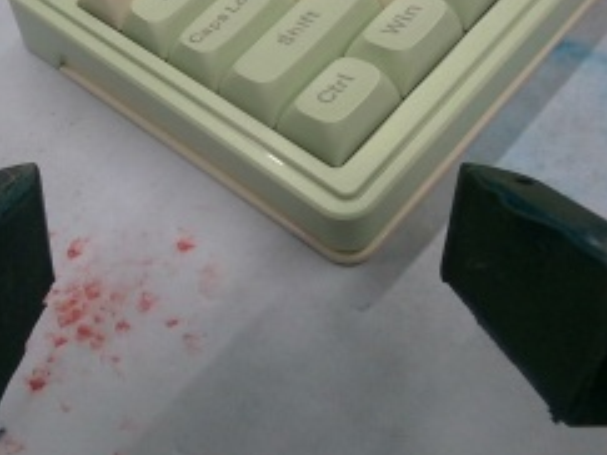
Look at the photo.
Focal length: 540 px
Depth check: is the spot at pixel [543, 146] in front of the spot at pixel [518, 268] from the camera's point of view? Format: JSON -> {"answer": false}
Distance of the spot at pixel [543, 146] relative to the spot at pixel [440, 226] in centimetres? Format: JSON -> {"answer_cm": 3.2}
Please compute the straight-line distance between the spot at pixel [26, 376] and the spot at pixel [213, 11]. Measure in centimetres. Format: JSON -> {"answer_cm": 10.3}
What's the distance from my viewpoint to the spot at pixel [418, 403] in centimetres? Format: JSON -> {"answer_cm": 11.5}
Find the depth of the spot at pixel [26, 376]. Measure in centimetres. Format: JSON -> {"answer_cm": 12.6}
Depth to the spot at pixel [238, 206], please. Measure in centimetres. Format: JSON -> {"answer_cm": 14.3}
